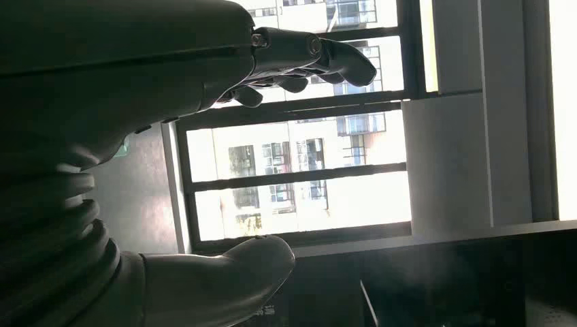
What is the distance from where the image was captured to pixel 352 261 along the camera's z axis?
400 mm

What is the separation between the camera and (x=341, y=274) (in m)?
0.40

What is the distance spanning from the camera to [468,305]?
40.2 centimetres

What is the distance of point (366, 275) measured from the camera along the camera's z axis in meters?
0.40

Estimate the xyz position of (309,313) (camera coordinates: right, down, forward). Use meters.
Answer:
(0.024, 0.203, 0.401)

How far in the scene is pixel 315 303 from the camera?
40.1 centimetres

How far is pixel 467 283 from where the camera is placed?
1.316 ft

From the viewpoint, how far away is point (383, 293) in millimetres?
402

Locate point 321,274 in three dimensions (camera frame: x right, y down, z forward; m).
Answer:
(0.041, 0.148, 0.400)

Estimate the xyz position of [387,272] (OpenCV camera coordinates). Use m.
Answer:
(0.132, 0.145, 0.401)

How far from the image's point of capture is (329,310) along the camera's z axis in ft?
1.32

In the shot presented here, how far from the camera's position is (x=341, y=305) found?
15.84 inches
